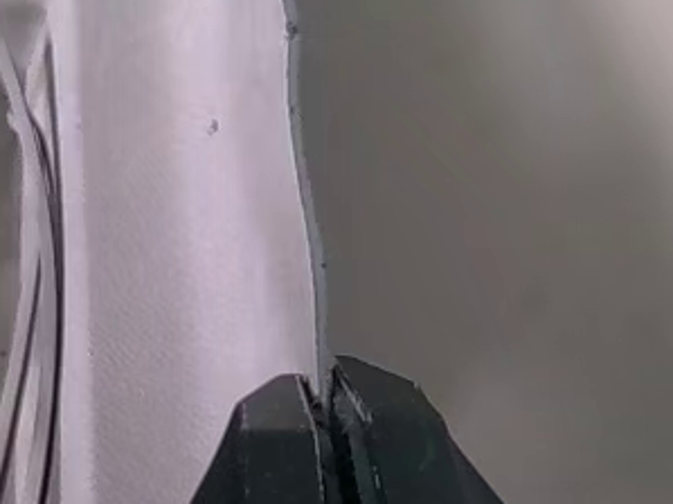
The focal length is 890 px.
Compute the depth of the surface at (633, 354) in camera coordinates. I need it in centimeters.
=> 14.8 centimeters
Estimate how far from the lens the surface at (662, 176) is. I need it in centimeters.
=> 16.0 centimeters
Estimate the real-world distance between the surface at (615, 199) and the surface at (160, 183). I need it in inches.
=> 3.2 inches
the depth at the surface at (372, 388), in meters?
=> 0.085 meters
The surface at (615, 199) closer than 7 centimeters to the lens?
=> no
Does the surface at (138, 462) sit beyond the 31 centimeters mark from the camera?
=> no
